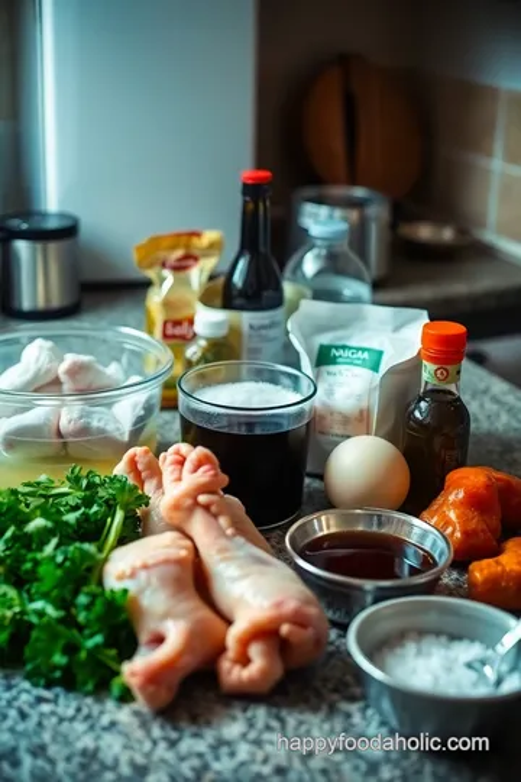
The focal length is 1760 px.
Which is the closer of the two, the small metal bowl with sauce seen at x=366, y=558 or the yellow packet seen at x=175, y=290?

small metal bowl with sauce

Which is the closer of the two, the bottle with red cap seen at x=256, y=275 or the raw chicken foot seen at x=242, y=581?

raw chicken foot

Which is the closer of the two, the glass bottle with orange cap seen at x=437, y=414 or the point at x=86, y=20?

glass bottle with orange cap seen at x=437, y=414

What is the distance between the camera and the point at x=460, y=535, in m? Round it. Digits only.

1.17

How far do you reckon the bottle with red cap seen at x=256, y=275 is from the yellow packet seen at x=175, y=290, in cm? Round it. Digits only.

8

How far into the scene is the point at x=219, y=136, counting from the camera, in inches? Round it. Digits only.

66

